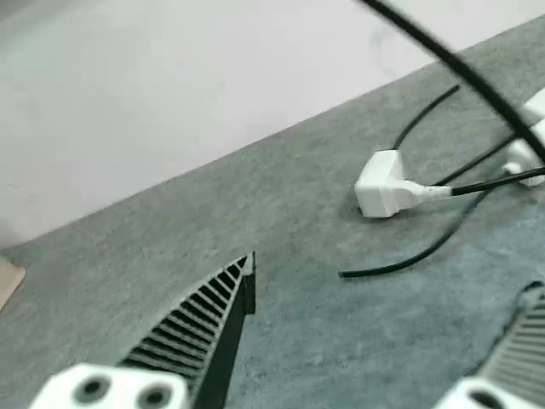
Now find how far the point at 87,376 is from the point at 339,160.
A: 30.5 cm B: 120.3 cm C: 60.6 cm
A: 30.5 cm
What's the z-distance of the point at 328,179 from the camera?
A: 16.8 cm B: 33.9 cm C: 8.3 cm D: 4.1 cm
B: 33.9 cm
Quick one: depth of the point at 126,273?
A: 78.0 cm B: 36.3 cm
B: 36.3 cm
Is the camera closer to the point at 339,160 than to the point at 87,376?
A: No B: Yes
A: No
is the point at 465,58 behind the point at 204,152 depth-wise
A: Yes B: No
B: No
